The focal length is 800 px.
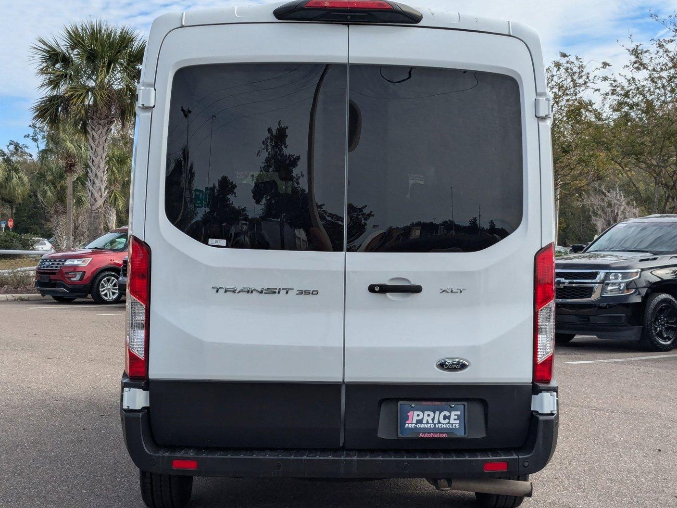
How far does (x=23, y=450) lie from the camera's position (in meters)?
5.56

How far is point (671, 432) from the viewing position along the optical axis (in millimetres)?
6223

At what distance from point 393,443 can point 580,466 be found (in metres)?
2.20

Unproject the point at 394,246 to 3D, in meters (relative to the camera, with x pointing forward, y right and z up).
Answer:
(3.55, 0.25, 0.04)

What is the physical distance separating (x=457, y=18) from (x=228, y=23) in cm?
104

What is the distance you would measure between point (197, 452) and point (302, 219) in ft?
3.76

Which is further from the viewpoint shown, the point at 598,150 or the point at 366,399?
the point at 598,150

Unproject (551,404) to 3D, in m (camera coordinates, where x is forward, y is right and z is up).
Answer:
(3.63, 0.97, -0.69)

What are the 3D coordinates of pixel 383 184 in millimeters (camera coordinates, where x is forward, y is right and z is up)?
(3588, 202, 310)

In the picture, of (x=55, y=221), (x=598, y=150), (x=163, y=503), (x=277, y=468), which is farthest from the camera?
(x=55, y=221)

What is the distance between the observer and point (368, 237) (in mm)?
3561

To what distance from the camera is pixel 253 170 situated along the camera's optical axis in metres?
3.58

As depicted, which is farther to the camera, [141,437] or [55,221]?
[55,221]

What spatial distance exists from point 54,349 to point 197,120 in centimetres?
754

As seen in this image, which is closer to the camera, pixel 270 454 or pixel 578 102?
pixel 270 454

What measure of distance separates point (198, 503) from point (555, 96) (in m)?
24.0

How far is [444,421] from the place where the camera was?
11.8 feet

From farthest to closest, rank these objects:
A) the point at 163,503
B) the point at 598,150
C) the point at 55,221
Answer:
the point at 55,221 > the point at 598,150 > the point at 163,503

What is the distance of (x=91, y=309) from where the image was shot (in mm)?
16284

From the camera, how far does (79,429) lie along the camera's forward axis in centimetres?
614

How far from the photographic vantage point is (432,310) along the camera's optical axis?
3.57 metres

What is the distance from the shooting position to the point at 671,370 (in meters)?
9.36

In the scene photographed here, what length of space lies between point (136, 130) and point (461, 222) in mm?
1540
